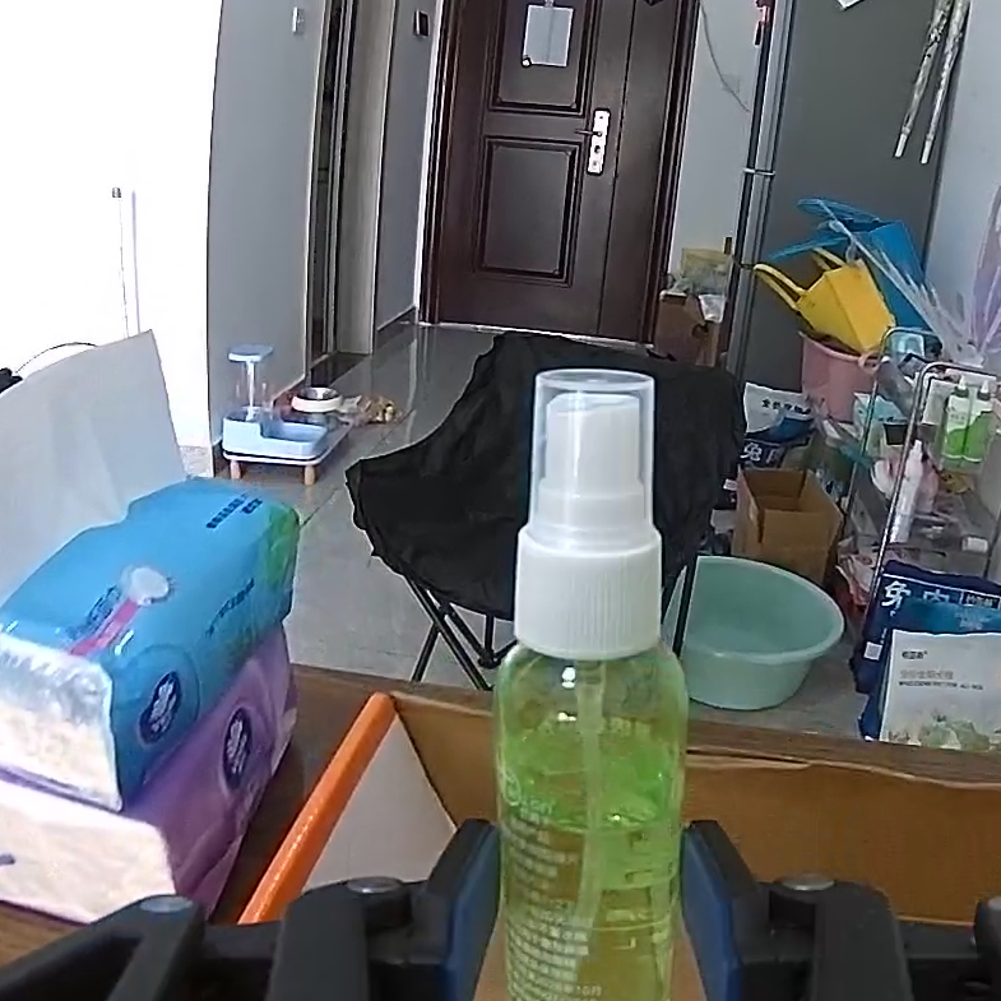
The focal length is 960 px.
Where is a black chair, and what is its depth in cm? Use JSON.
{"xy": [467, 474], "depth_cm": 154.4}
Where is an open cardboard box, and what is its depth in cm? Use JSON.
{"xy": [918, 818], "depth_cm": 31.5}
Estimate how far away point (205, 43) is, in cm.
198.8
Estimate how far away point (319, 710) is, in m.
0.426
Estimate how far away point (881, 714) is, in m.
1.534
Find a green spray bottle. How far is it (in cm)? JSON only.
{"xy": [593, 779], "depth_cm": 13.6}
